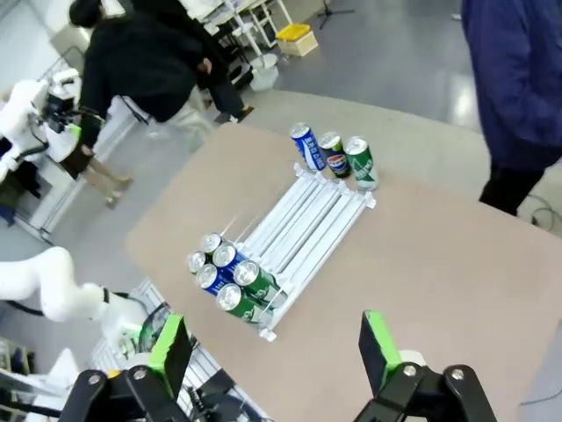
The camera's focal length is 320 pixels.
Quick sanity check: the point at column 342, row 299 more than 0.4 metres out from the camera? yes
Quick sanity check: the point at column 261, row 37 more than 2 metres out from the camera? yes
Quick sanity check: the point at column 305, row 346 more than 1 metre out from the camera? no
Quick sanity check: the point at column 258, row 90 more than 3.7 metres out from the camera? no
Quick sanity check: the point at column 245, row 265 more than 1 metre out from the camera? no
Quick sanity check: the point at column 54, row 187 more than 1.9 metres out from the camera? yes
